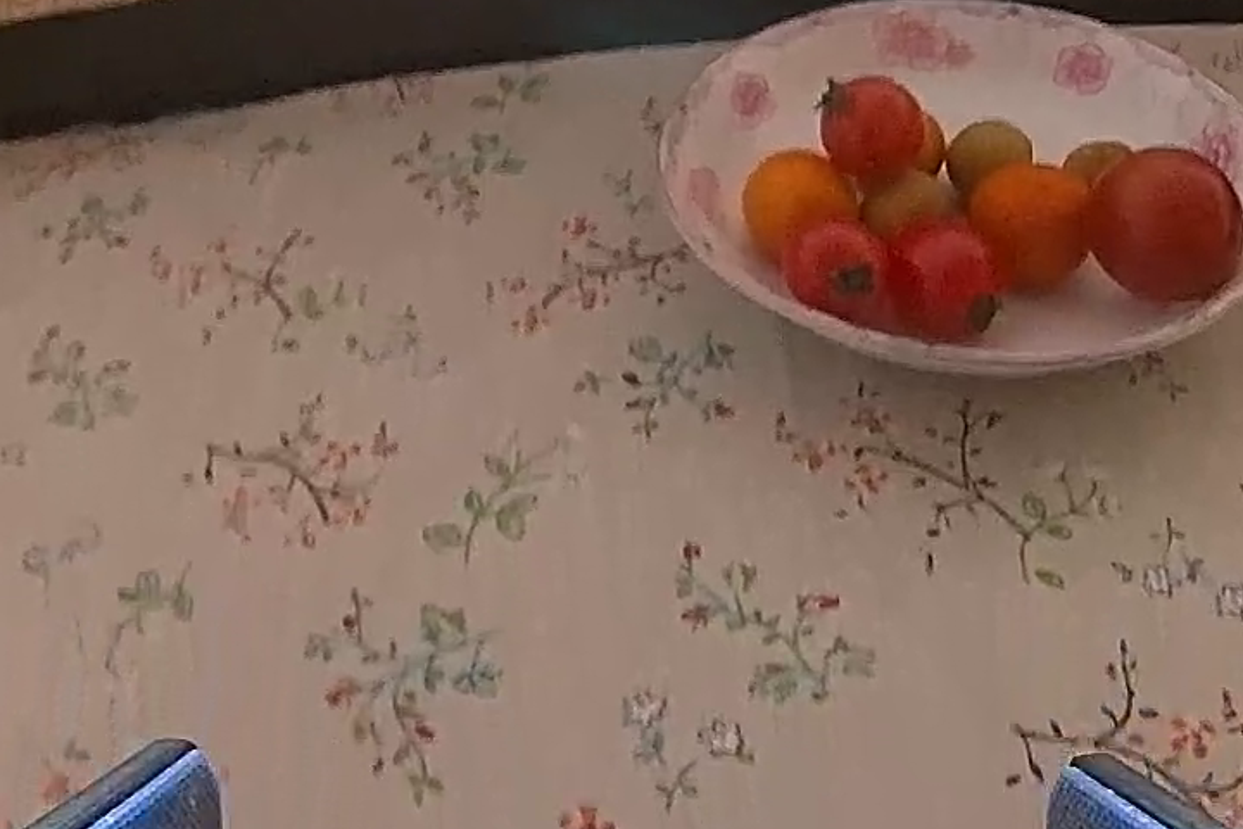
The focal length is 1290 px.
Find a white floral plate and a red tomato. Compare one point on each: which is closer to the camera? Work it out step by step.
White floral plate: pixel (1072, 83), depth ~ 39.5 cm
Red tomato: pixel (938, 270), depth ~ 31.7 cm
Depths: 31.7 < 39.5
Closer: red tomato
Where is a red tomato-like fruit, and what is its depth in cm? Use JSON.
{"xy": [1159, 208], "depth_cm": 30.3}
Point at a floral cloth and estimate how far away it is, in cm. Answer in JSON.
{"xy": [641, 669], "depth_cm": 27.9}
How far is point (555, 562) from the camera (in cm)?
30.2
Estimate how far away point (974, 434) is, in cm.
32.0
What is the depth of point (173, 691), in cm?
28.0
